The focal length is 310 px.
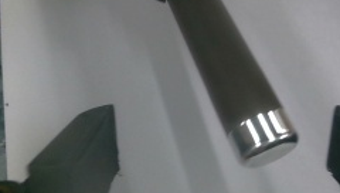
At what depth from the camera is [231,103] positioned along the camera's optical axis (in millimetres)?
89

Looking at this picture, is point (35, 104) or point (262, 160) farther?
point (35, 104)

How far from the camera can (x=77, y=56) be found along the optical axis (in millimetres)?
209

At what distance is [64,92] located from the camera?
202mm

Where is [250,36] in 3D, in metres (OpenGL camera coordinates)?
(0.051, 0.038, -0.192)

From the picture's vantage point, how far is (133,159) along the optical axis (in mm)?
181

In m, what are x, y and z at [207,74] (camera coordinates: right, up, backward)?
(0.012, 0.007, -0.099)

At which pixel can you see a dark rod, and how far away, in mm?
(221, 57), 96 mm

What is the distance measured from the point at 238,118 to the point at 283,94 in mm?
103

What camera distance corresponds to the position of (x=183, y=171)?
174 millimetres

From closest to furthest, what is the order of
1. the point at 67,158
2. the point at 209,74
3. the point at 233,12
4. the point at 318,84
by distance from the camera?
the point at 67,158, the point at 209,74, the point at 318,84, the point at 233,12

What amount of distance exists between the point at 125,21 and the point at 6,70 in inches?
3.35

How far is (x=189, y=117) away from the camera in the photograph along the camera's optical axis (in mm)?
183

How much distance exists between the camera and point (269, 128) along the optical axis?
82mm

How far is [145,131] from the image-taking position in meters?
0.18

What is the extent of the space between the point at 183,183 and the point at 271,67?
0.09 metres

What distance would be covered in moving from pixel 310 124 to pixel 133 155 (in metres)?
0.10

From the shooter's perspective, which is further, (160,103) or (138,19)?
(138,19)
